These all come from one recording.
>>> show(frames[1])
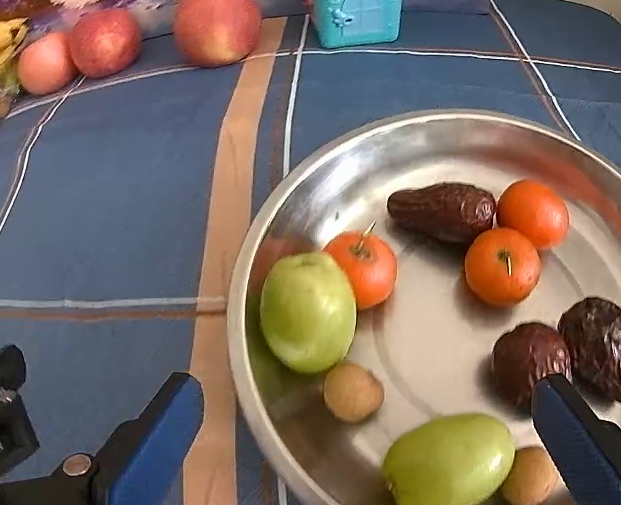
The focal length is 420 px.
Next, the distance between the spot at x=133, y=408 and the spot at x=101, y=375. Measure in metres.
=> Approximately 0.03 m.
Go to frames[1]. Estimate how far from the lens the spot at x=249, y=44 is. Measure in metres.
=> Close to 0.32 m.
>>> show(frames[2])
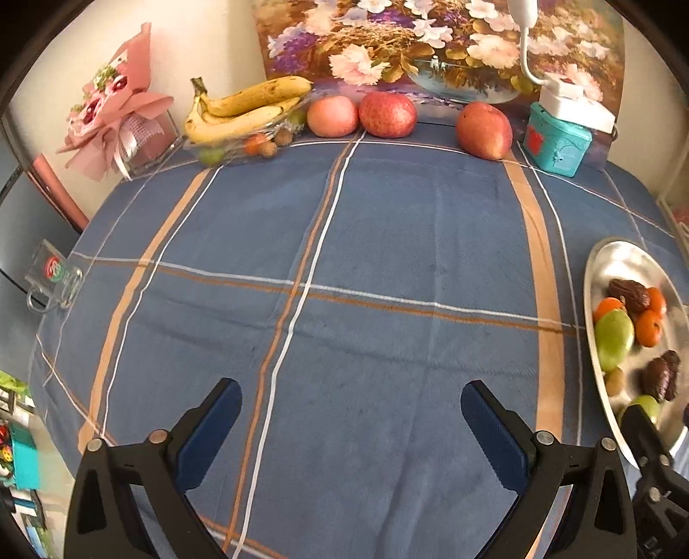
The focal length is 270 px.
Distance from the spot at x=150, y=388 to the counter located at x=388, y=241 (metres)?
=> 0.25 m or so.
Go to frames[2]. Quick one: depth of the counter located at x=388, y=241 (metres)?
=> Approximately 0.22 m.
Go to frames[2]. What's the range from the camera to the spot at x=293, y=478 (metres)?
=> It's 0.14 m away.
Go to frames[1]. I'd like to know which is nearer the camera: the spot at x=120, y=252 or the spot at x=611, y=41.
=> The spot at x=120, y=252 sits closer.
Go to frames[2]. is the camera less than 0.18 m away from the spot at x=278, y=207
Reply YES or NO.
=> NO
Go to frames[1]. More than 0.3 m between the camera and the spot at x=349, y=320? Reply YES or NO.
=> NO
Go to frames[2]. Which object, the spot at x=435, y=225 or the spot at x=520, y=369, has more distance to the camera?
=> The spot at x=435, y=225 lies farther out.
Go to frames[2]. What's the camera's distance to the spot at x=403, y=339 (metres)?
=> Maybe 0.18 m.
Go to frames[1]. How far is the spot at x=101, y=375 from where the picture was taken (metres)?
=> That's 0.19 m.
